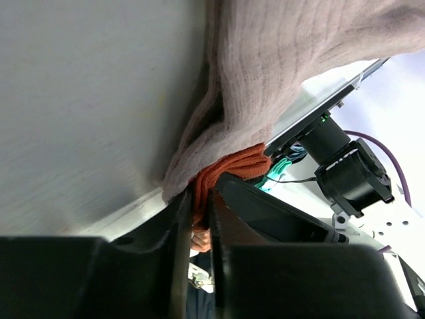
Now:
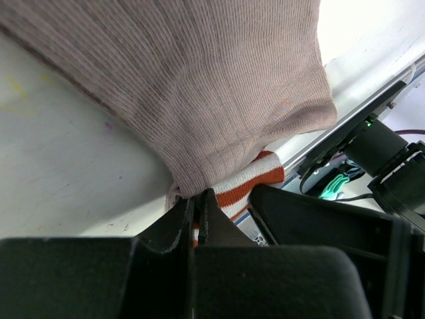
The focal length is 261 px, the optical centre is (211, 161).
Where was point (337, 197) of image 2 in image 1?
[280, 179]
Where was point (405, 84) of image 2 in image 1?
[353, 88]
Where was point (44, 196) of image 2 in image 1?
[115, 181]
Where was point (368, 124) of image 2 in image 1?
[323, 120]
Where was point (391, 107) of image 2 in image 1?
[340, 106]
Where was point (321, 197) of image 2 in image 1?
[266, 178]
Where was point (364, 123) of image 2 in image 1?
[320, 118]
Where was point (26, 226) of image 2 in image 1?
[88, 208]
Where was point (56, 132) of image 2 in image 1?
[158, 129]
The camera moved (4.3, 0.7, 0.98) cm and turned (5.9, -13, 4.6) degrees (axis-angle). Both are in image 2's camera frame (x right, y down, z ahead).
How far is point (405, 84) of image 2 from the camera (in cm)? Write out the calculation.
In image 1: (353, 88)
Lens distortion: small
Corrected for the turn = (353, 88) rotated by (-5.9, 13, -4.6) degrees = (430, 92)
Parallax in x = 430 - 405 = 25 px
Pixels from centre = 430 - 211 = 219 px
Depth = (focal length * move right - pixels from centre * move ahead) / parallax = (261 * 4.3 - 219 * 0.98) / 25 = (1122.3 - 214.62) / 25 = 907.68 / 25 = 36.3 cm
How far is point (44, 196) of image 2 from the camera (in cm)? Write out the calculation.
In image 1: (115, 181)
Lens distortion: small
Corrected for the turn = (115, 181) rotated by (-5.9, 13, -4.6) degrees = (180, 212)
Parallax in x = 180 - 44 = 136 px
Pixels from centre = 180 - 211 = -31 px
Depth = (focal length * move right - pixels from centre * move ahead) / parallax = (261 * 4.3 - (-31) * 0.98) / 136 = (1122.3 - (-30.38)) / 136 = 1152.68 / 136 = 8.5 cm
